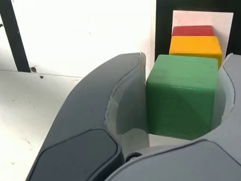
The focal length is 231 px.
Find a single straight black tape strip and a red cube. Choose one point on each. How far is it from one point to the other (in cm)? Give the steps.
Single straight black tape strip: at (5, 8), depth ~ 27.3 cm
Red cube: at (192, 30), depth ~ 23.5 cm
Offset in the image plane ~ 21.8 cm
Depth offset = 27.3 - 23.5 = 3.8 cm
Straight-line distance = sqrt(offset in the image plane**2 + depth offset**2) = sqrt(21.8**2 + 3.8**2) = 22.1 cm
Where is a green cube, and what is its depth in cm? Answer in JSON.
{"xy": [181, 95], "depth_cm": 12.1}
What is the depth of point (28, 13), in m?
0.27
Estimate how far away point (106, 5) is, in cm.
25.1
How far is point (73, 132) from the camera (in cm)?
7.5
